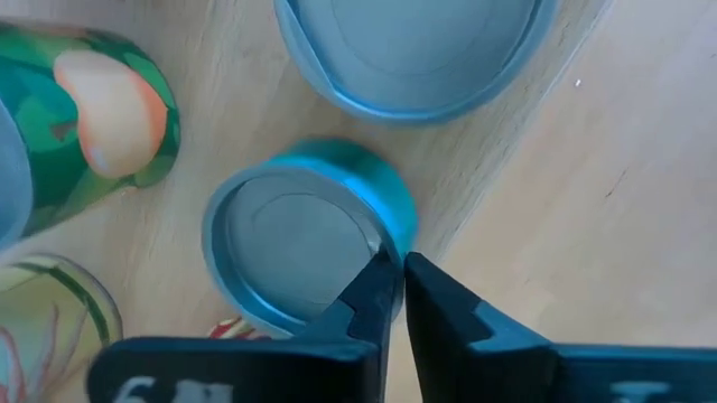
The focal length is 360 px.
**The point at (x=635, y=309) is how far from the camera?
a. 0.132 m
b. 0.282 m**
b

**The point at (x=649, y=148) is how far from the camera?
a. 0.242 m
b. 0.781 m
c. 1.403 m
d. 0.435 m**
a

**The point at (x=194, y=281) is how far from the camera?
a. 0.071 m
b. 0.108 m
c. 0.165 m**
c

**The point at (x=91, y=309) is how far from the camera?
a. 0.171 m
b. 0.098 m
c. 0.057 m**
a

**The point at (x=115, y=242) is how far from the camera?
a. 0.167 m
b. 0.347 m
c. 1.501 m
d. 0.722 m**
a

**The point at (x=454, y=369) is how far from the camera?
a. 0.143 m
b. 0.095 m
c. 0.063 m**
c

